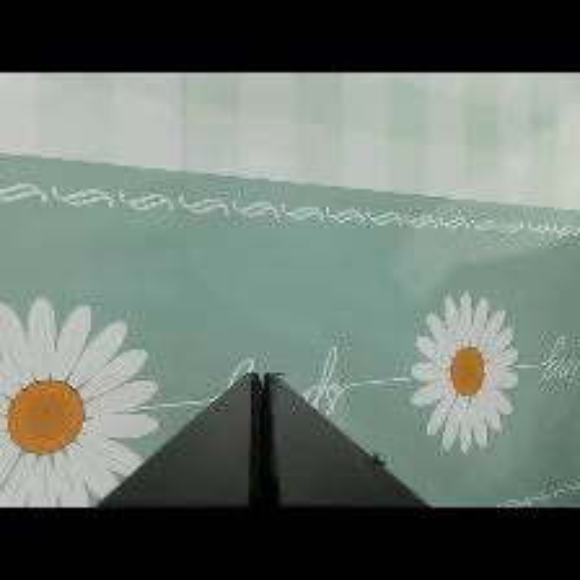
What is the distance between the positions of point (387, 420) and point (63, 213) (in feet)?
0.830

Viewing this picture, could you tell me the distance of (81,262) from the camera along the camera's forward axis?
1.052 ft

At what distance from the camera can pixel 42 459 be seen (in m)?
0.310

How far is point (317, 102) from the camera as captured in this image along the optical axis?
39.3cm

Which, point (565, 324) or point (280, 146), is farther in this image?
point (565, 324)

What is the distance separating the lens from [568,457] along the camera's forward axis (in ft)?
1.767

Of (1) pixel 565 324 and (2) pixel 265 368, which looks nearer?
(2) pixel 265 368

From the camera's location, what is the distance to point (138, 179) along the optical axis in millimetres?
336

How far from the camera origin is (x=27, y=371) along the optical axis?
1.007 feet

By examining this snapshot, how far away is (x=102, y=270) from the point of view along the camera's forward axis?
32.7 centimetres

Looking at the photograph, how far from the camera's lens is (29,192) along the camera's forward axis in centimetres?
30.7

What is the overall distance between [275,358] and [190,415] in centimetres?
6.4

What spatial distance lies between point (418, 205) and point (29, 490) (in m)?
0.307

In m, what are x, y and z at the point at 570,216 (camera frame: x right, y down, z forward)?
(0.257, -0.072, 0.531)

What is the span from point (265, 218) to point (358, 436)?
15.9 cm

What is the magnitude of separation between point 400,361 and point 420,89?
0.192 metres

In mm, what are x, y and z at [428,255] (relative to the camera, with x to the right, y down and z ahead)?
(114, -32, 448)

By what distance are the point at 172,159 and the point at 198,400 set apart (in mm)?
137

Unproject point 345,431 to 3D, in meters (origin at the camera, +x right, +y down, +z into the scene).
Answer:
(0.050, 0.087, 0.412)

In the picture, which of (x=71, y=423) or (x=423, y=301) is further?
(x=423, y=301)

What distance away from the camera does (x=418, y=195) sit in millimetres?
441
